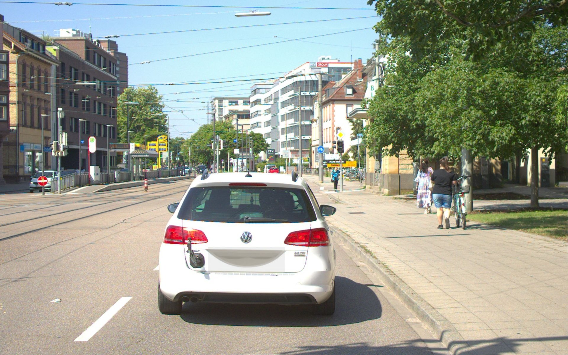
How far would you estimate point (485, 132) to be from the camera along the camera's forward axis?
96.7 ft

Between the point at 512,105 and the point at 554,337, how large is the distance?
22.0 metres

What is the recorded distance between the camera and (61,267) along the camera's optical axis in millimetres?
15120

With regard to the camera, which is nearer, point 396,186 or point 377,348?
point 377,348

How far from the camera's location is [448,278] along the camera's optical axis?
41.0ft

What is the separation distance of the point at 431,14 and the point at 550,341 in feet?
41.6

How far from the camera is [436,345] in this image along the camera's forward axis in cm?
872

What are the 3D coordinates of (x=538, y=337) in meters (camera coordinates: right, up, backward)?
(2.19, -1.38, -8.62)

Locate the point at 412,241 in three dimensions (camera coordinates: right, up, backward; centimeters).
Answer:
(236, -122, -1832)

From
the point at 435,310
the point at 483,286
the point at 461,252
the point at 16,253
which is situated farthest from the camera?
the point at 16,253

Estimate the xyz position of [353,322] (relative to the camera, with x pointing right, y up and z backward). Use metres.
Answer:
(0.69, -1.42, -9.77)

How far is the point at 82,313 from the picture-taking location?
10.2m

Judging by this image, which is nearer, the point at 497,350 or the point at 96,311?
the point at 497,350

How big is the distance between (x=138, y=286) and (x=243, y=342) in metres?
4.07

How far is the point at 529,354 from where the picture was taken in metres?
7.99

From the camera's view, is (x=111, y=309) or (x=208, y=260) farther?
(x=111, y=309)

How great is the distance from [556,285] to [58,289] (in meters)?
5.92

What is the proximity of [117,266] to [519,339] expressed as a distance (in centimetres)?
790

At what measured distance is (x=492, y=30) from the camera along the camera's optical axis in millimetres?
19579

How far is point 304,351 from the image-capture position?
8.34 metres

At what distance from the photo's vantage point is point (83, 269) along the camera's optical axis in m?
14.9

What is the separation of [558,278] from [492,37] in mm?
8927

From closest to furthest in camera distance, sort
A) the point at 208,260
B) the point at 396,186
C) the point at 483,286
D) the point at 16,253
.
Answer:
the point at 208,260 → the point at 483,286 → the point at 16,253 → the point at 396,186
